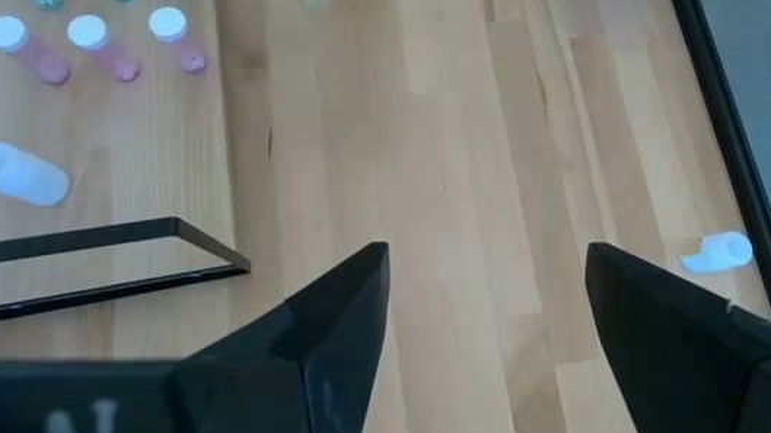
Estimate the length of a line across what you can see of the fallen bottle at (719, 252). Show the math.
Real span ≈ 6.5 cm
Edge pixels: (681, 260), (751, 246)
Span in pixels = √((751 − 681)² + (260 − 246)²) = 71 px
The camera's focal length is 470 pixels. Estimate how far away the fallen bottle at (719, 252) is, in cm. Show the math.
Distance from the camera = focal length × real span / span in pixels = 470 × 6.5 / 71 = 43.0 cm
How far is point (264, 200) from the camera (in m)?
0.443
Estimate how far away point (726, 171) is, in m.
0.518
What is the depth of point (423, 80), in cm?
50.0
